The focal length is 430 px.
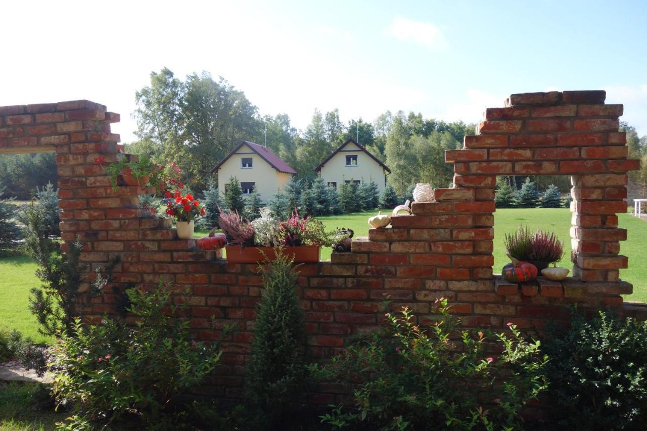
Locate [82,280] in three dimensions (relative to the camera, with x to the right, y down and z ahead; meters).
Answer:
(-1.99, 0.53, 3.56)

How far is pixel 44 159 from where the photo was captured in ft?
115

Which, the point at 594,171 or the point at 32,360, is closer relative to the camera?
the point at 594,171

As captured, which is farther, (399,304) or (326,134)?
(326,134)

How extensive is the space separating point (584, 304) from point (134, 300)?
3.12m

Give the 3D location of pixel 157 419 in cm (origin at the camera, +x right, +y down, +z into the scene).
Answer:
(-110, 136, 288)

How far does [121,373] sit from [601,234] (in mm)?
3285

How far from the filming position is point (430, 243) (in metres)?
3.15

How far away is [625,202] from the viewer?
2.87 metres

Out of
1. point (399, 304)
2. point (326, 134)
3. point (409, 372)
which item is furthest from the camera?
point (326, 134)

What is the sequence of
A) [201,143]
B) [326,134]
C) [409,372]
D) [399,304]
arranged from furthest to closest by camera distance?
[326,134]
[201,143]
[399,304]
[409,372]

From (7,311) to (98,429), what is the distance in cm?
422

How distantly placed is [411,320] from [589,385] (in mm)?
1157

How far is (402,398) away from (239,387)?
1.58 m

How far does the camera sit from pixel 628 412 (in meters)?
2.46

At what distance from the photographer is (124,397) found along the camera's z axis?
258 centimetres

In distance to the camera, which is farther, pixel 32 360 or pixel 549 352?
pixel 32 360

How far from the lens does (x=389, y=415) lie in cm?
255

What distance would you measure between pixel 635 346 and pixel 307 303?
212 cm

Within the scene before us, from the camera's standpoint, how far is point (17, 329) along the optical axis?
4.91 m

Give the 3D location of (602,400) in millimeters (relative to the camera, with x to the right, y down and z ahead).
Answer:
(1639, 1089, 2539)

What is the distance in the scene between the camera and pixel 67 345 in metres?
2.87

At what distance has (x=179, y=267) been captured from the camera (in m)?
3.58
